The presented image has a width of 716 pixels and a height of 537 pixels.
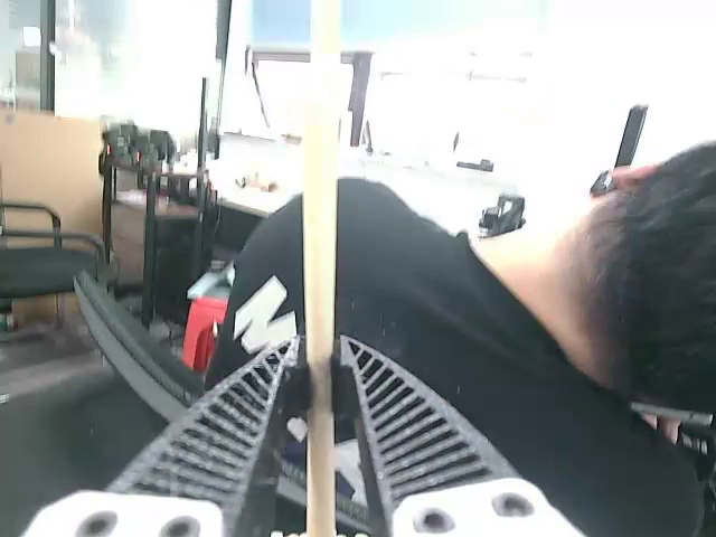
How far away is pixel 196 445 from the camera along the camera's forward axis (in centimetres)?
8.8

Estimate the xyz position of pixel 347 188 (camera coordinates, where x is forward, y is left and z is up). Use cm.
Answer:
(39.7, 0.3, 5.7)

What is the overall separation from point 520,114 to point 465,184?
359 mm

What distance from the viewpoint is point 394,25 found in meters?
2.338

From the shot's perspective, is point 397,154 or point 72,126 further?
point 397,154

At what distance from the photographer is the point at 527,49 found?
2.058m

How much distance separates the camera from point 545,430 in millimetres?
320

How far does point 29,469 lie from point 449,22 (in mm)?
2264

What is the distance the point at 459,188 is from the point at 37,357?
1650 mm

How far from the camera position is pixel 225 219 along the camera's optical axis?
1649 mm

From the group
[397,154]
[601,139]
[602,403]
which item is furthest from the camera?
[397,154]

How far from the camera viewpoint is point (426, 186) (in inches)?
85.96

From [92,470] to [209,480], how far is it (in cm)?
42.6

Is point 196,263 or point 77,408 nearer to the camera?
point 77,408

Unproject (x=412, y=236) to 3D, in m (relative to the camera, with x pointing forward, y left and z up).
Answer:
(0.368, -0.044, 0.018)

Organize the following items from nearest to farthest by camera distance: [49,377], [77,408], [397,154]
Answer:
[77,408] < [49,377] < [397,154]

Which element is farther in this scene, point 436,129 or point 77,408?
point 436,129

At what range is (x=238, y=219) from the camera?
1.612 metres

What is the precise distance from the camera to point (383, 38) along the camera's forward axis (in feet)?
7.783

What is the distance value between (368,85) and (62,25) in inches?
50.85

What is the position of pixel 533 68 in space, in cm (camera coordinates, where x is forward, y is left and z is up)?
(206.1, -73.3, 77.6)

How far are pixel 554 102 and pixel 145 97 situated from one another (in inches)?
67.22

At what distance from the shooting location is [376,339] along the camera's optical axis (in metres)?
0.345
